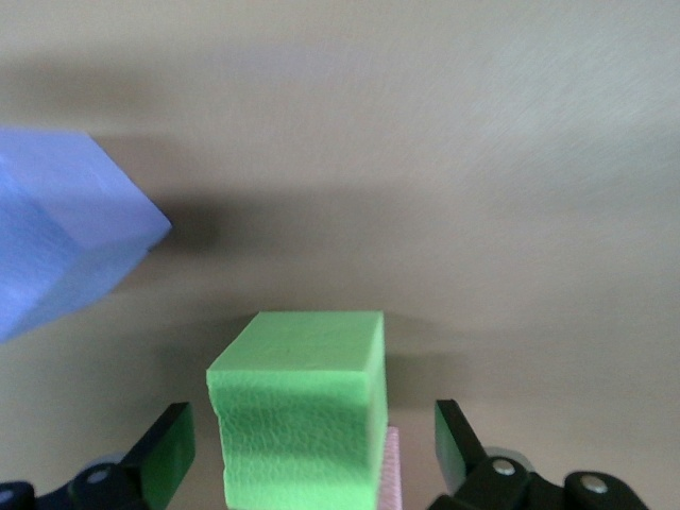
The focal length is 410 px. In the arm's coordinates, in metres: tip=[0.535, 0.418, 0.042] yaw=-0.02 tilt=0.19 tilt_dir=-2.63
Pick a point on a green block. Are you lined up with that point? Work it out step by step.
Green block: at (299, 393)
Spot straight below the gripper: (315, 406)
Error right in the picture ≈ 0.000 m
Error up in the picture ≈ 0.018 m
Picture right, in the arm's axes = (cos(yaw), sin(yaw)) = (cos(-0.02), sin(-0.02)) = (1.000, -0.020)
Picture up, in the arm's axes = (-sin(yaw), cos(yaw)) = (0.020, 1.000)
Move = error right × picture right + error up × picture up = 0.000 × (1.000, -0.020) + 0.018 × (0.020, 1.000) = (0.000, 0.018) m
Target = tip + move = (0.535, 0.418) + (0.000, 0.018) = (0.535, 0.436) m
Distance to move = √(0.000² + 0.018²) = 0.018 m
Lined up (within 0.02 m)? 0.018 < 0.02, so yes
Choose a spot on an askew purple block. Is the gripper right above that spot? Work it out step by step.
Askew purple block: at (79, 225)
Spot straight below the gripper: (315, 406)
Error right in the picture ≈ -0.085 m
Error up in the picture ≈ 0.072 m
Picture right, in the arm's axes = (cos(yaw), sin(yaw)) = (cos(-0.02), sin(-0.02)) = (1.000, -0.020)
Picture up, in the arm's axes = (-sin(yaw), cos(yaw)) = (0.020, 1.000)
Move = error right × picture right + error up × picture up = -0.085 × (1.000, -0.020) + 0.072 × (0.020, 1.000) = (-0.084, 0.074) m
Target = tip + move = (0.535, 0.418) + (-0.084, 0.074) = (0.451, 0.492) m
Distance to move = √((-0.084)² + 0.074²) = 0.112 m
Lined up (within 0.02 m)? 0.112 ≥ 0.02, so no
